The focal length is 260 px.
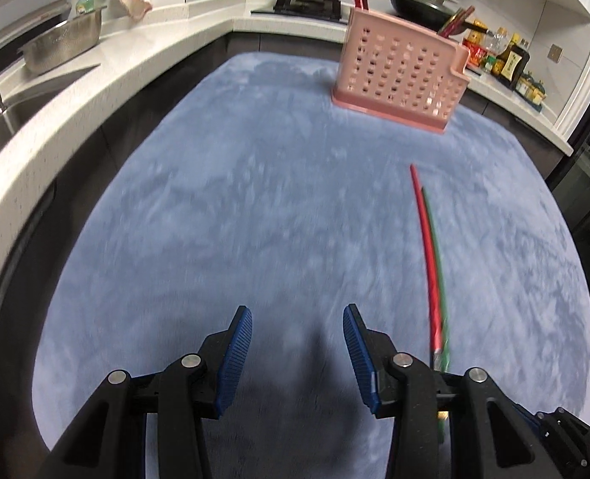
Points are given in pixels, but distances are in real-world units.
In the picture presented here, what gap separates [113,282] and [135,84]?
0.915 feet

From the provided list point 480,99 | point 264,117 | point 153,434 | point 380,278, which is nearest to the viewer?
point 153,434

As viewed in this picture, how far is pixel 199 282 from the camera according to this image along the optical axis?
0.560 ft

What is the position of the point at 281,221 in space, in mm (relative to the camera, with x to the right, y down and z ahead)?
(-11, -14, 206)

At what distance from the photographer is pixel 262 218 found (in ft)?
0.676

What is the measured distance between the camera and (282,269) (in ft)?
0.604

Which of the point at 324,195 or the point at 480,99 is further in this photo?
the point at 480,99

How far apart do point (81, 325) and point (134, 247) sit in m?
0.078

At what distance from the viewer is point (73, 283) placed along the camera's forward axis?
0.152 metres

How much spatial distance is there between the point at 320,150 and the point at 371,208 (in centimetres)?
8.6

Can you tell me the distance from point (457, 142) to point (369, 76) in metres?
0.175

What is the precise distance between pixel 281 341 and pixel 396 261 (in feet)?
0.363

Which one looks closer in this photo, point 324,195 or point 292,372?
point 292,372

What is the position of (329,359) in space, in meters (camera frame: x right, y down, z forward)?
(0.022, 0.076, 0.153)

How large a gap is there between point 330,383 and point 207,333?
0.084 meters

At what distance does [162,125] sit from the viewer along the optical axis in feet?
0.871

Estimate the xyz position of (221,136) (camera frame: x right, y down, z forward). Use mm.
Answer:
(-80, -112, 259)

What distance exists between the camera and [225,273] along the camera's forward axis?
0.580ft

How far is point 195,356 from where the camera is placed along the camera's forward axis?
7.7cm

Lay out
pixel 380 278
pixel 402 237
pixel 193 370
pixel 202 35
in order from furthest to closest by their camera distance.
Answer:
pixel 202 35 > pixel 402 237 > pixel 380 278 > pixel 193 370

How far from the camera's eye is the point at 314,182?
9.23 inches

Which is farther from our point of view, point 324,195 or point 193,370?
point 324,195

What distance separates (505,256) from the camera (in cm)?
22.0
